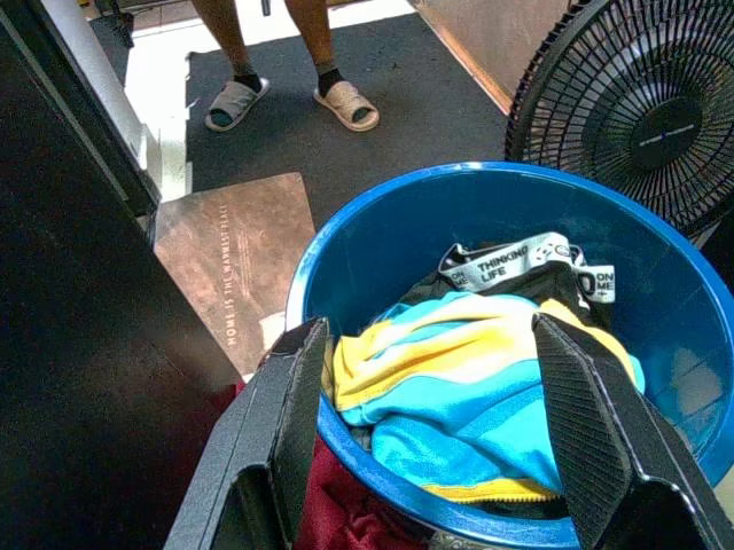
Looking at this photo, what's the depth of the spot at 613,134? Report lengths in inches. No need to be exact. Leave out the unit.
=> 20
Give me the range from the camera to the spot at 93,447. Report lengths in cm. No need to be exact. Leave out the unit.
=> 23
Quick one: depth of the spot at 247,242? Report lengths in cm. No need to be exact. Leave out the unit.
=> 106
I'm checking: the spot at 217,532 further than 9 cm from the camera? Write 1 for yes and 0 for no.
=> 0
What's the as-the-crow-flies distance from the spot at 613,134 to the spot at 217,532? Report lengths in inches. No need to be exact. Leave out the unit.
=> 22
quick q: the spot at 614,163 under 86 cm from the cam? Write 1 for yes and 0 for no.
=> 1
